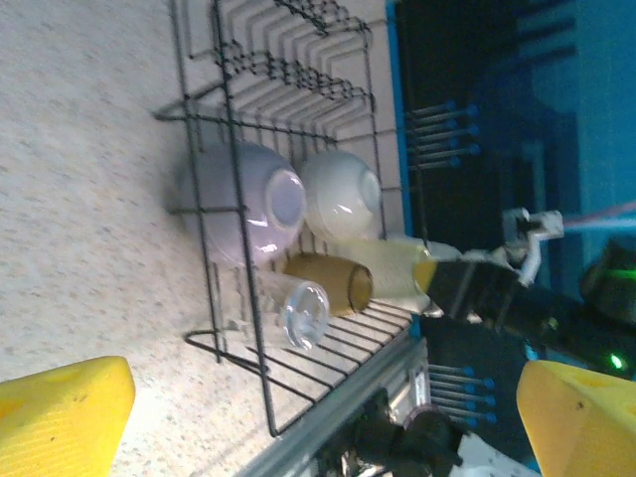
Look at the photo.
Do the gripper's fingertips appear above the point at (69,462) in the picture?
yes

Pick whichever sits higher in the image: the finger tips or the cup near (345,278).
the cup near (345,278)

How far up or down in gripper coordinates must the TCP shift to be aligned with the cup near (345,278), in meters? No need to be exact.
0.14 m down

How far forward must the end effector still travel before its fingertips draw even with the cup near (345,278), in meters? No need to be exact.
0.25 m

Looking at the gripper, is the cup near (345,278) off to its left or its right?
right

